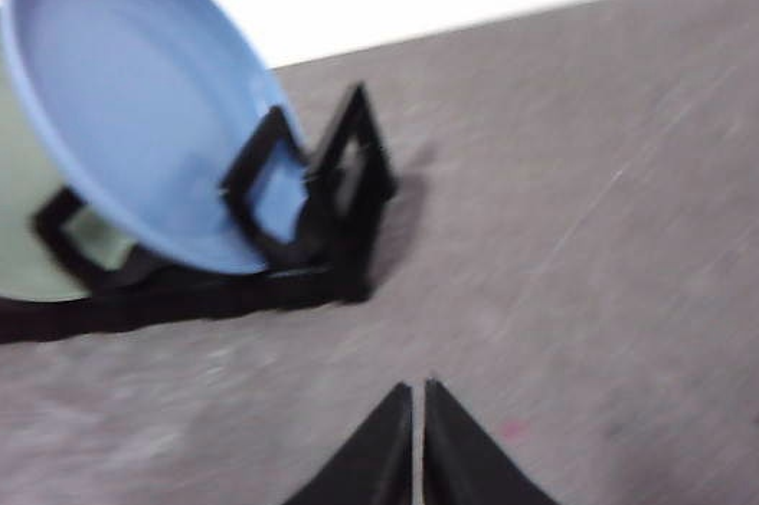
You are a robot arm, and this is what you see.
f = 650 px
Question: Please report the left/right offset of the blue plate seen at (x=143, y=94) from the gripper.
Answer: Just about 15.0 cm to the left.

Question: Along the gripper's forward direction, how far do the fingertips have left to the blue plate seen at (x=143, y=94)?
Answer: Looks like 26.3 cm.

